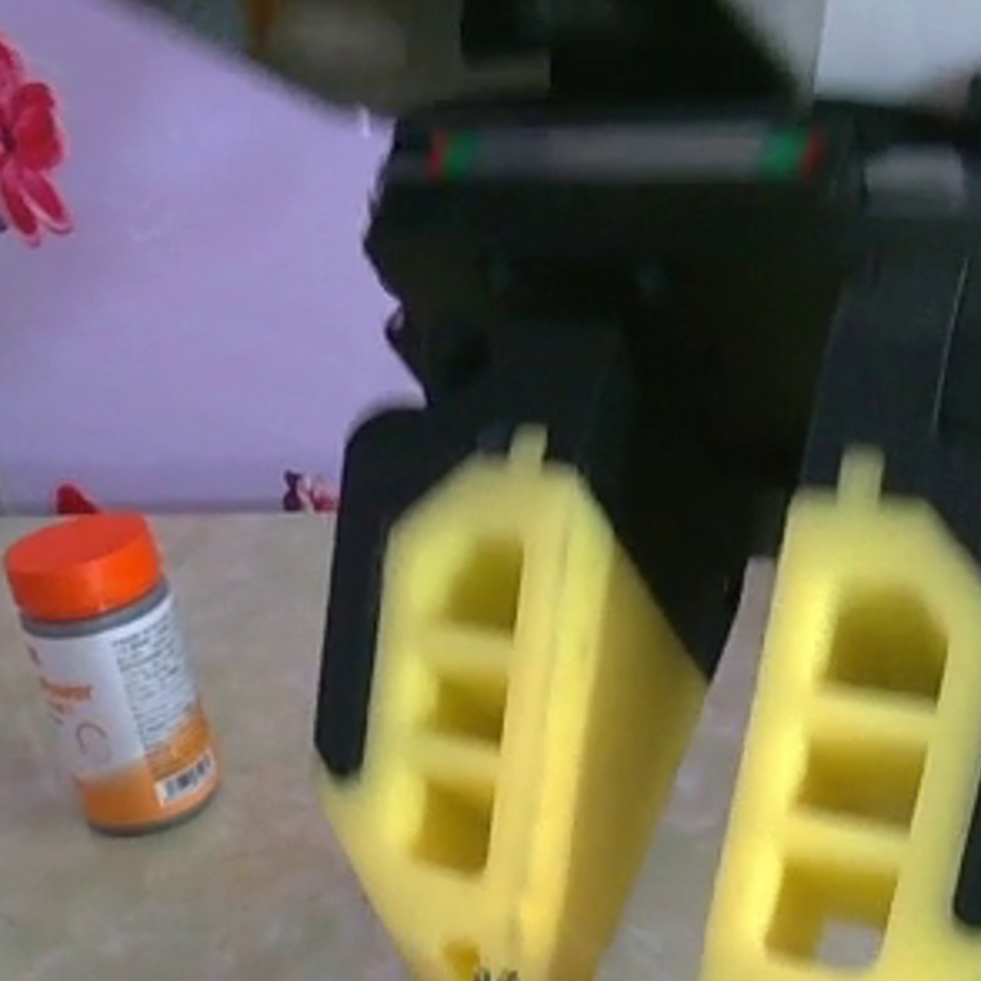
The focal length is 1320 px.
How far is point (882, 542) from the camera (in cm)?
10.9
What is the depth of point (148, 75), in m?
0.721
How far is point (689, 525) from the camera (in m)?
0.155
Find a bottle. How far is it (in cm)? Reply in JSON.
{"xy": [88, 578], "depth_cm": 44.0}
